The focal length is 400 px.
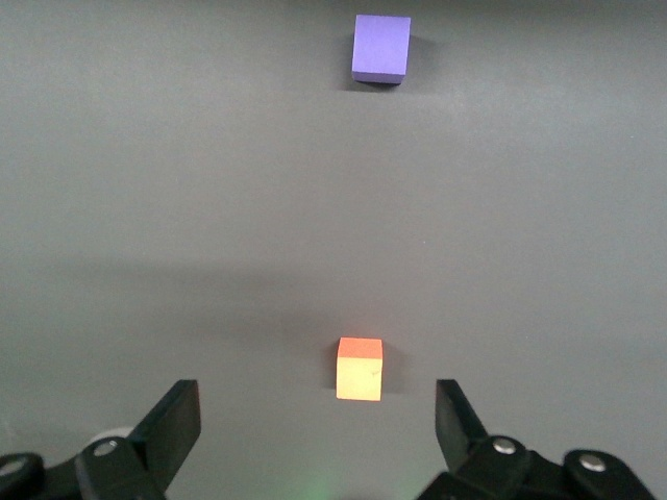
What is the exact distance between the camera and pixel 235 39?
20.28 inches

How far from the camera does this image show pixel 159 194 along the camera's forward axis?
56.8cm

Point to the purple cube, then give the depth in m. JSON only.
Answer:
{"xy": [380, 47], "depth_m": 0.454}

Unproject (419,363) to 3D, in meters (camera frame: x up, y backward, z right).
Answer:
(-0.164, -0.594, 0.123)

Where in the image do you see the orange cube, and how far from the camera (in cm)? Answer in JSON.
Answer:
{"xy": [360, 370], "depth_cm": 54.2}

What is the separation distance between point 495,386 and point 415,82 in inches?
17.45

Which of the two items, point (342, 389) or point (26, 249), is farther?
point (26, 249)

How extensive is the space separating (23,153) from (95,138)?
0.372ft

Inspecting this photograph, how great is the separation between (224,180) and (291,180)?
0.306 ft

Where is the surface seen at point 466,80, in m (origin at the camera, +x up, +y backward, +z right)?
(0.215, -0.504, 0.164)

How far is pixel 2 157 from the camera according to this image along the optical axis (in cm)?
57.5

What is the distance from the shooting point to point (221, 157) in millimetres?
550

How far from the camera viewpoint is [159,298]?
604 mm

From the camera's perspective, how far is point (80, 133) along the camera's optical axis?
1.831ft

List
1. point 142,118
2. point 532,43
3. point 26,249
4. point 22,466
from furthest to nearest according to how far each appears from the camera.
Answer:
point 26,249
point 142,118
point 532,43
point 22,466

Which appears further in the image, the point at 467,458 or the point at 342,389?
the point at 342,389

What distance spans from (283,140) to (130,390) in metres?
0.47

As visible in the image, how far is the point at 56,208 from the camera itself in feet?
1.92

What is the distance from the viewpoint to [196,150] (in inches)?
21.66
